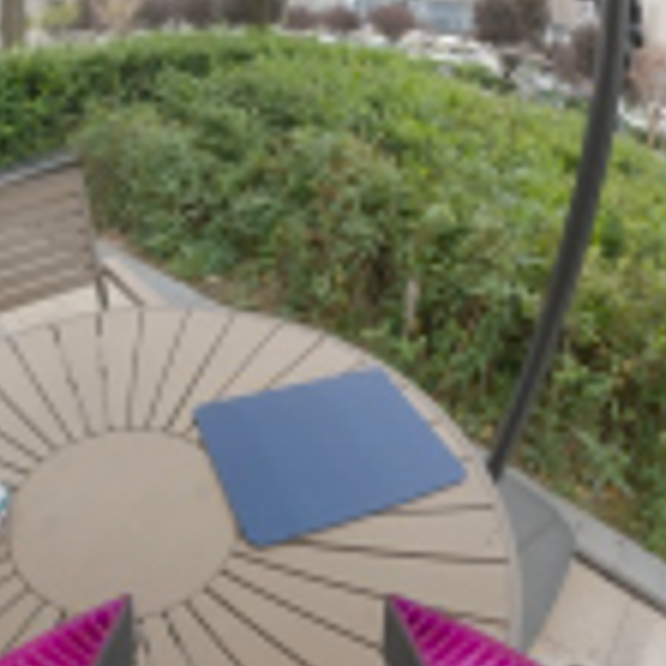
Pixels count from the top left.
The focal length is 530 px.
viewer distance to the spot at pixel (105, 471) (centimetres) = 49.8
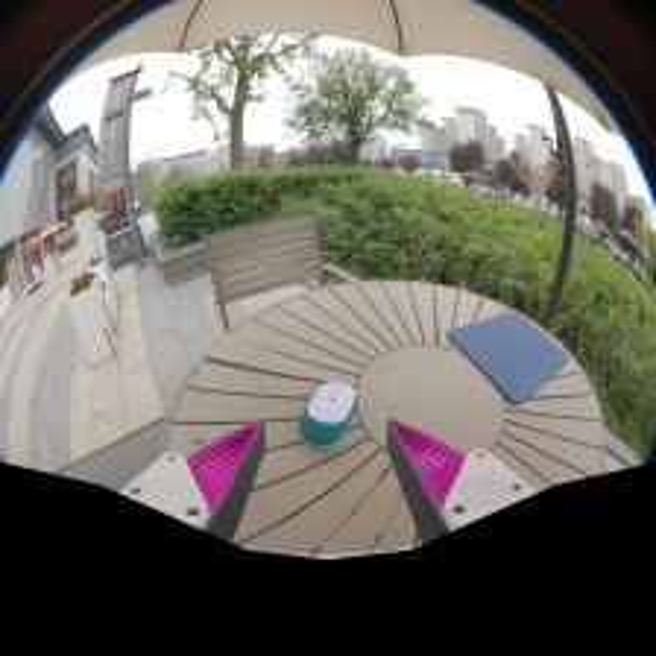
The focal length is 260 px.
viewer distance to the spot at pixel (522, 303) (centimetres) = 122.9
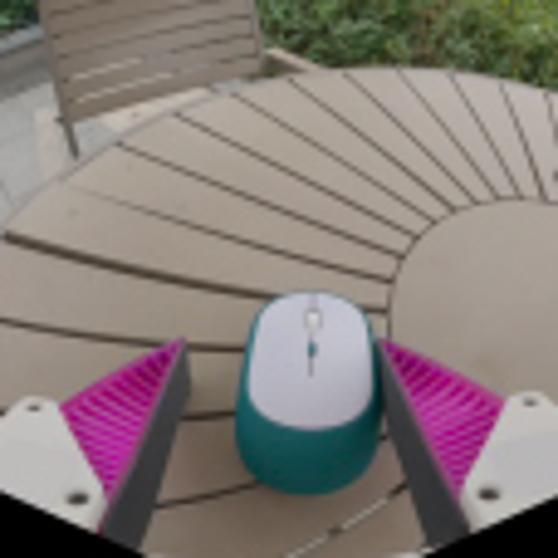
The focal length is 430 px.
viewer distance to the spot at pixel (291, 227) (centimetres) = 27.8
